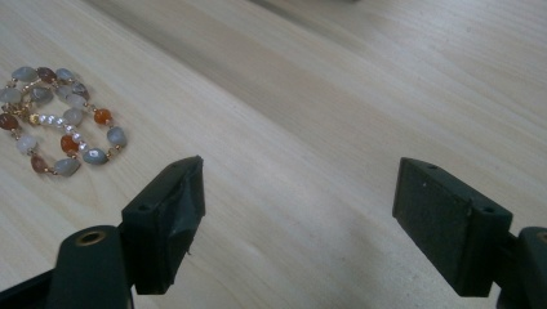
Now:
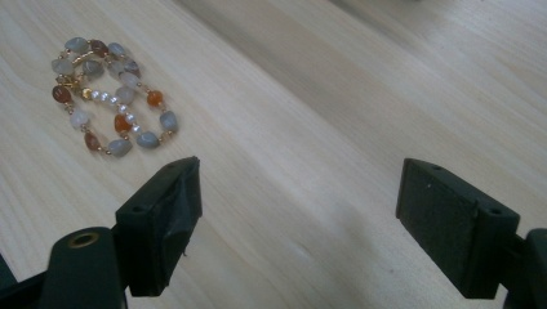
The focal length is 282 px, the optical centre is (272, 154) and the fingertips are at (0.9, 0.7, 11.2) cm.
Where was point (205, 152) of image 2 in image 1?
[154, 163]
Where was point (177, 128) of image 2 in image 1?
[125, 142]
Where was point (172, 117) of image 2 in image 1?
[119, 132]
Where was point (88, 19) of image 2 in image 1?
[38, 50]
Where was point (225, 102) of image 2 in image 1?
[173, 113]
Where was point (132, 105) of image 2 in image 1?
[81, 125]
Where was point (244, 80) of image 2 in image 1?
[191, 91]
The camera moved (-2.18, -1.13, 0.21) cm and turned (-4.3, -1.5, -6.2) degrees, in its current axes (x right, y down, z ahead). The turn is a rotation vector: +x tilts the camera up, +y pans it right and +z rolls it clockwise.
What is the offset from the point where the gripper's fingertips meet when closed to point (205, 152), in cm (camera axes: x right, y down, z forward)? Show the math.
In image 1: (154, 163)
Lens distortion: small
Without the rotation = (154, 163) rotated by (4.3, 1.5, 6.2) degrees = (163, 130)
Parallax in x = 163 - 205 = -42 px
Pixels from centre = 163 - 272 = -109 px
Depth = (focal length × move right - pixels from centre × move ahead) / parallax = (282 × (-2.18) - (-109) × 0.21) / (-42) = (-614.76 - (-22.89)) / (-42) = -591.87 / (-42) = 14.1 cm
Right of the camera = (x - centre x) × depth / focal length = (205 - 272) × 14.1 / 282 = -3.3 cm
Down from the camera = (y - centre y) × depth / focal length = (152 - 154) × 14.1 / 282 = -0.1 cm
Offset = (right, down, depth) - fingertips = (-3.3, -0.1, 14.1) - (0.9, 0.7, 11.2) = (-4.2, -0.8, 2.9) cm
Between the fingers? no
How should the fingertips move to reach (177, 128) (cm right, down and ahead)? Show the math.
In image 1: (125, 142)
Lens distortion: small
Without the rotation = (125, 142) rotated by (4.3, 1.5, 6.2) degrees = (136, 106)
Parallax in x = 136 - 177 = -41 px
Pixels from centre = 136 - 272 = -136 px
Depth = (focal length × move right - pixels from centre × move ahead) / parallax = (282 × (-2.18) - (-136) × 0.21) / (-41) = (-614.76 - (-28.56)) / (-41) = -586.2 / (-41) = 14.3 cm
Right of the camera = (x - centre x) × depth / focal length = (177 - 272) × 14.3 / 282 = -4.8 cm
Down from the camera = (y - centre y) × depth / focal length = (128 - 154) × 14.3 / 282 = -1.3 cm
Offset = (right, down, depth) - fingertips = (-4.8, -1.3, 14.3) - (0.9, 0.7, 11.2) = (-5.7, -2.0, 3.1) cm
Between the fingers? no
